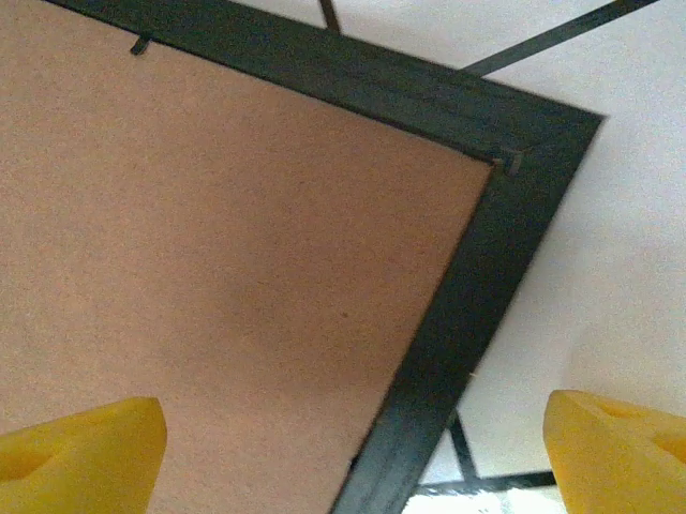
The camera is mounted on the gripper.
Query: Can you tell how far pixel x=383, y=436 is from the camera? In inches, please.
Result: 4.2 in
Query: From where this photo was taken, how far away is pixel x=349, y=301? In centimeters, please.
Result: 11.3 cm
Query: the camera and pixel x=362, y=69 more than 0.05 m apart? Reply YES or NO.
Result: YES
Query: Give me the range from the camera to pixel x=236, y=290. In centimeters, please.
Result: 12.8 cm
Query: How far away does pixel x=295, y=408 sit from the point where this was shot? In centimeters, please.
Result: 12.2 cm
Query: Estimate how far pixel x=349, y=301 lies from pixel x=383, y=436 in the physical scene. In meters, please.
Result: 0.035 m
